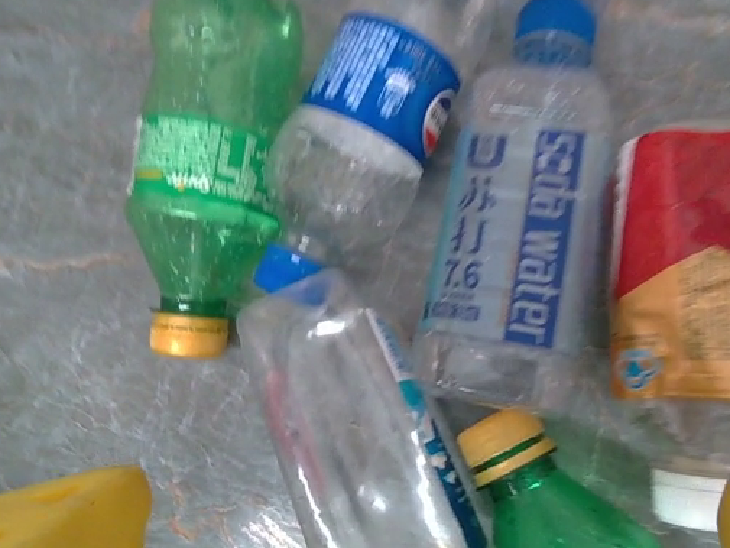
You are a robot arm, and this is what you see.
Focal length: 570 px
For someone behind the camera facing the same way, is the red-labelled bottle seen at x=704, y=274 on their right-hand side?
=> Yes
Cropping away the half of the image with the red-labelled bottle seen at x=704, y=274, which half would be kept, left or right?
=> Left
